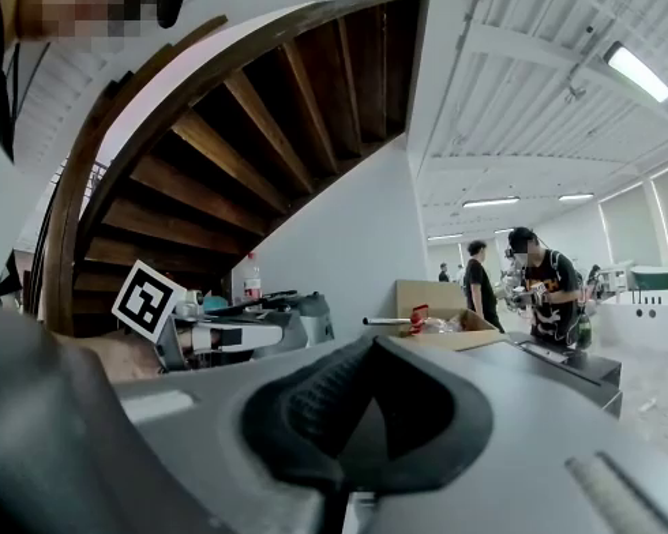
<question>Which one is more in the foreground, the point at (345, 320) or the point at (458, 59)?</question>
<answer>The point at (458, 59)</answer>
<question>How far is the point at (292, 334) from where the picture was taken (m)?</question>
<answer>0.64 metres</answer>
<question>Tell me the distance between the point at (345, 320) and the point at (281, 195). [m]</question>
<answer>1.19 metres</answer>
<question>Do you think the point at (426, 264) or the point at (280, 146) is closer to the camera?</question>
<answer>The point at (280, 146)</answer>
